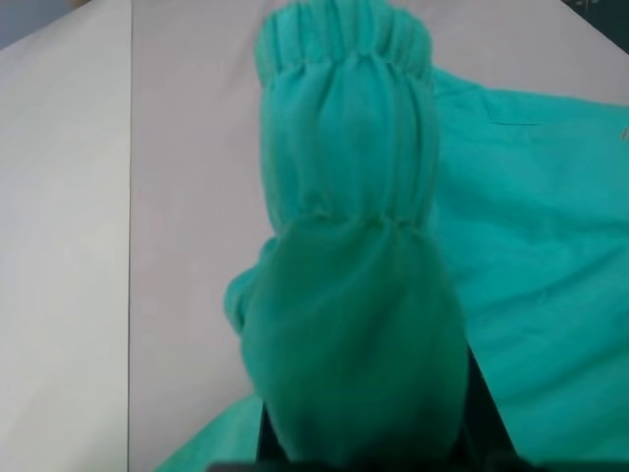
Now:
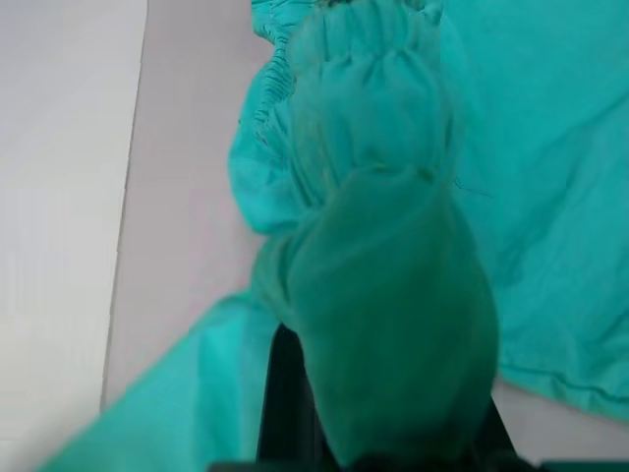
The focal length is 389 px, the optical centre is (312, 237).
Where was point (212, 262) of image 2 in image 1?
[215, 372]
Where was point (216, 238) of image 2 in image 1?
[216, 347]
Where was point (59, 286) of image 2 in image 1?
[69, 413]
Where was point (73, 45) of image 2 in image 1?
[60, 166]
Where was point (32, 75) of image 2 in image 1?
[25, 198]
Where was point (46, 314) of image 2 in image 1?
[59, 444]
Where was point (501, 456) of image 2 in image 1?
on the gripper
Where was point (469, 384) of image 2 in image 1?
on the gripper
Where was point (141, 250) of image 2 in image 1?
[145, 367]
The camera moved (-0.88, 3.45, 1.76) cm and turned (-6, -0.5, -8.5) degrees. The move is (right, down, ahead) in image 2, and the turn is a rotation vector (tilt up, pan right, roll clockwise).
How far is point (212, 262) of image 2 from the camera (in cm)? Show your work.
In image 1: (215, 372)
Lens distortion: small
With the camera's turn undone = (215, 372) rotated by (6, 0.5, 8.5) degrees = (206, 313)
Disparity in y = 313 - 262 = 51 px
Pixels from centre = 313 - 237 = 76 px
Depth = (focal length * move down - pixels from centre * move ahead) / disparity = (389 * 3.45 - 76 * 1.76) / 51 = (1342.05 - 133.76) / 51 = 1208.29 / 51 = 23.7 cm
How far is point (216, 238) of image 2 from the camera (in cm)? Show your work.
In image 1: (216, 347)
Lens distortion: small
With the camera's turn undone = (216, 347) rotated by (6, 0.5, 8.5) degrees = (210, 289)
Disparity in y = 289 - 238 = 51 px
Pixels from centre = 289 - 237 = 52 px
Depth = (focal length * move down - pixels from centre * move ahead) / disparity = (389 * 3.45 - 52 * 1.76) / 51 = (1342.05 - 91.52) / 51 = 1250.53 / 51 = 24.5 cm
